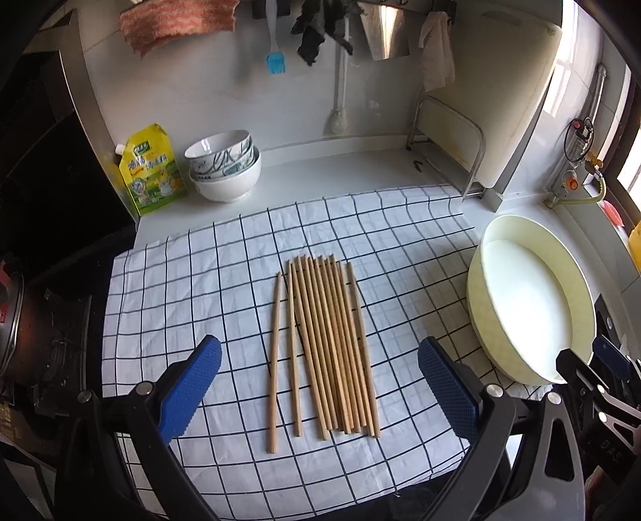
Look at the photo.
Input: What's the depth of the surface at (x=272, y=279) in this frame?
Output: 34.0 cm.
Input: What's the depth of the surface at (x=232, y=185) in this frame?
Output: 37.2 cm.
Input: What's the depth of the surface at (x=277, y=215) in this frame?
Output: 38.7 cm.
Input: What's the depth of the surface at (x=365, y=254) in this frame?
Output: 36.5 cm.
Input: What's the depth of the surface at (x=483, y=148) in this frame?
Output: 33.1 cm.
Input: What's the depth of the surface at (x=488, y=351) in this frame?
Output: 25.2 cm.
